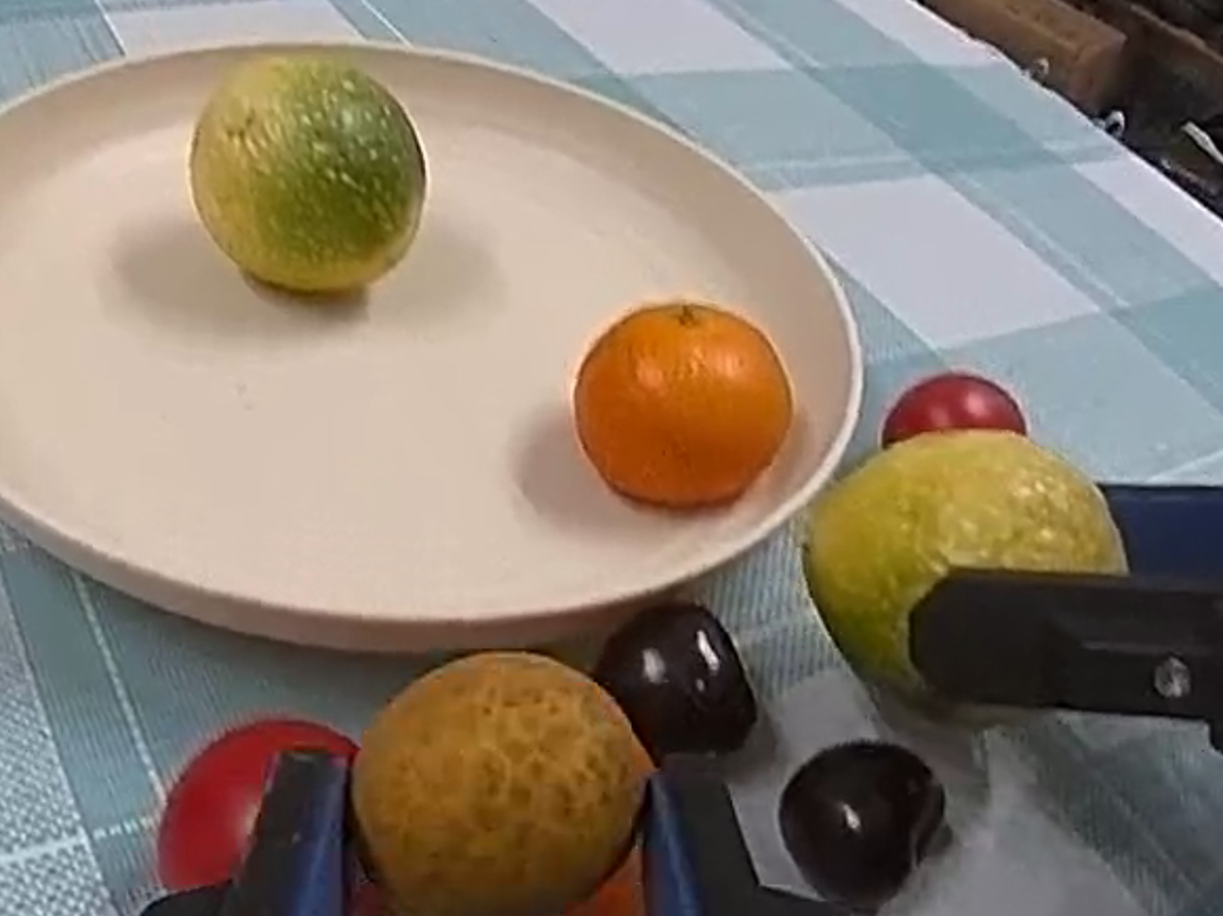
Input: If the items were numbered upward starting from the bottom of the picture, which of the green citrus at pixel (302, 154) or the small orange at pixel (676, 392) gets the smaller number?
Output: the small orange
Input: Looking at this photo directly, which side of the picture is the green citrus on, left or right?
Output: left
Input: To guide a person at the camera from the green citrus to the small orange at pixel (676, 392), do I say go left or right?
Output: right
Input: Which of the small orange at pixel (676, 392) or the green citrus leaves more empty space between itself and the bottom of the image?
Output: the green citrus
